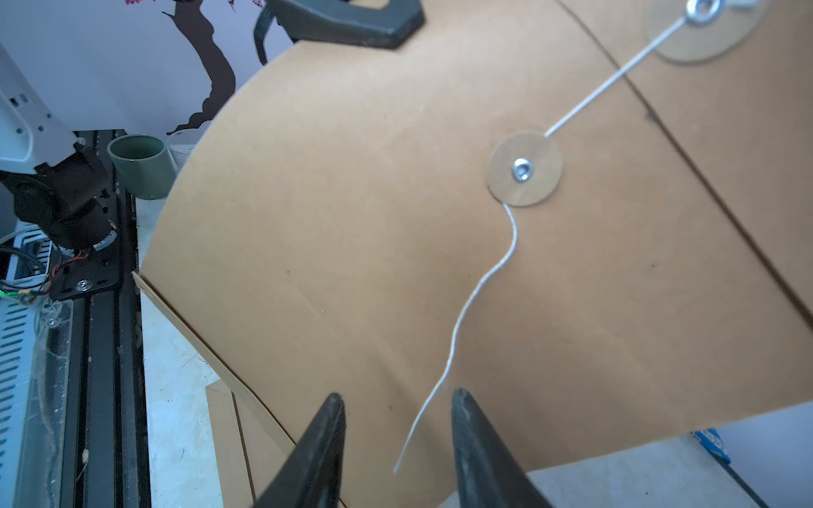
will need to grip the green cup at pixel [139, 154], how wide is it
Just about 9.4 cm.

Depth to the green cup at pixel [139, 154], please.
51.4 cm from the camera.

